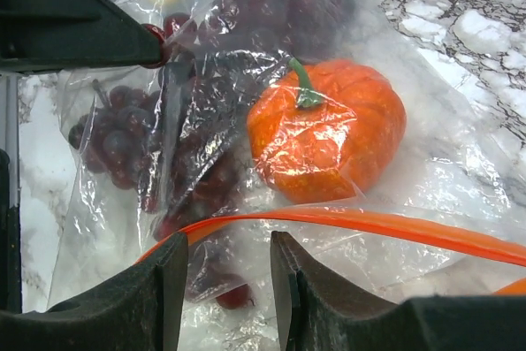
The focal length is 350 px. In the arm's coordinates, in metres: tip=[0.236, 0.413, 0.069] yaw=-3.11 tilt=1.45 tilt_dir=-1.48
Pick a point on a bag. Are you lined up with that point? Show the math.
Bag: pixel (308, 106)
Going straight down, the gripper lands at: (271, 274)
Gap right in the image ≈ 0.043 m
Gap up in the image ≈ 0.057 m
Image right, in the arm's axes = (cos(yaw), sin(yaw)) = (cos(-3.11), sin(-3.11)) = (-1.000, -0.032)
Image up, in the arm's axes = (-sin(yaw), cos(yaw)) = (0.032, -1.000)
Move = gap right × image right + gap up × image up = 0.043 × (-1.000, -0.032) + 0.057 × (0.032, -1.000) = (-0.041, -0.058) m
New position = tip + move = (0.236, 0.413) + (-0.041, -0.058) = (0.195, 0.355) m
Length of the move = √((-0.041)² + (-0.058)²) = 0.071 m
Lined up (within 0.02 m)? 0.071 ≥ 0.02, so no
